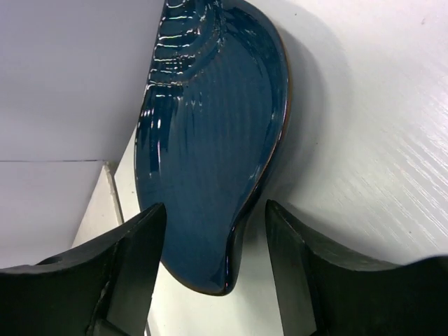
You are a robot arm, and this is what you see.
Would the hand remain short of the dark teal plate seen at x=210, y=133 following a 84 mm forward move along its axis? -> No
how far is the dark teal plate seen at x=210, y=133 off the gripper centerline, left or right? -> For the dark teal plate seen at x=210, y=133: 4 mm left.
